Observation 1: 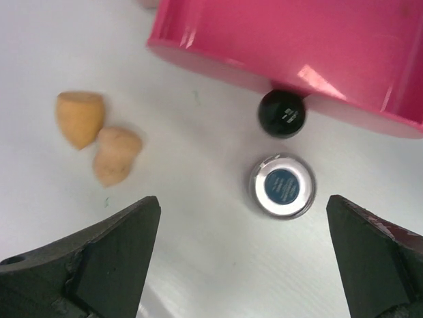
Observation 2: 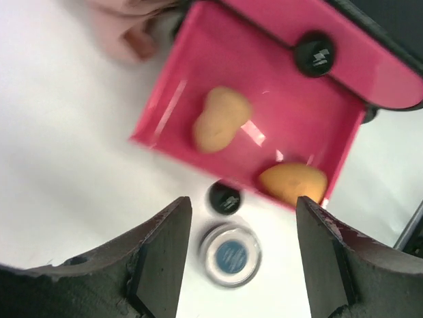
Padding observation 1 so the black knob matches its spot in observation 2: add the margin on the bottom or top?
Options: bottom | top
bottom
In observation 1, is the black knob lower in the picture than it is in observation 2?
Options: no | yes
yes
